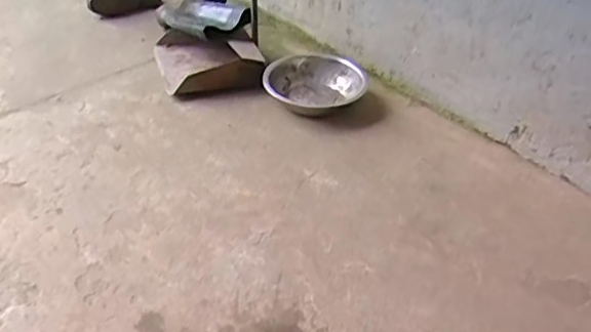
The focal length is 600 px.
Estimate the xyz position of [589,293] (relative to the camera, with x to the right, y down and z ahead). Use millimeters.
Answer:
(547, 238, 1111)

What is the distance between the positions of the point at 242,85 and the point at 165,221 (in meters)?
0.487

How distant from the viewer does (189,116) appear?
1511mm

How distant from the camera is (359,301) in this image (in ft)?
3.400

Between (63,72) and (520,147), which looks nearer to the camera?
(520,147)

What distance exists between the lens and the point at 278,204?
1.233 meters

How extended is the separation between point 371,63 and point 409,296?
0.837 m

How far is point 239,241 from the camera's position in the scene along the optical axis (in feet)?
3.754

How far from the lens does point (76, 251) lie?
110.5 cm

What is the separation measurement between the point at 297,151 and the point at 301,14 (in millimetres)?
689

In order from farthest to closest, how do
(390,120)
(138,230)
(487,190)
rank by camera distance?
(390,120), (487,190), (138,230)

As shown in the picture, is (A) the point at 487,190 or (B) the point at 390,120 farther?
(B) the point at 390,120

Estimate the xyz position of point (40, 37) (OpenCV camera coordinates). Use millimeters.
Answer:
(-767, -388, 1798)

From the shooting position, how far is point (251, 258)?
3.656ft

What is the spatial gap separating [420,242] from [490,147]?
0.438m

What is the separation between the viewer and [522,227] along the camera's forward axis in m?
1.259

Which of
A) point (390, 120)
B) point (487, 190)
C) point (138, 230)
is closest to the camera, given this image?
point (138, 230)

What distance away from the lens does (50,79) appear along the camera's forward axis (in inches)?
63.49

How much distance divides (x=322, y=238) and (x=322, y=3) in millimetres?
911

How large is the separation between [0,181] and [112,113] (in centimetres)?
31.8

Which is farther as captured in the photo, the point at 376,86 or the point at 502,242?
the point at 376,86

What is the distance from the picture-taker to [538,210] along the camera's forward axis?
4.292 feet

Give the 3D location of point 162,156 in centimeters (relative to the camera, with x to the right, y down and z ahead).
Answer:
(-30.3, -2.2, 136.3)
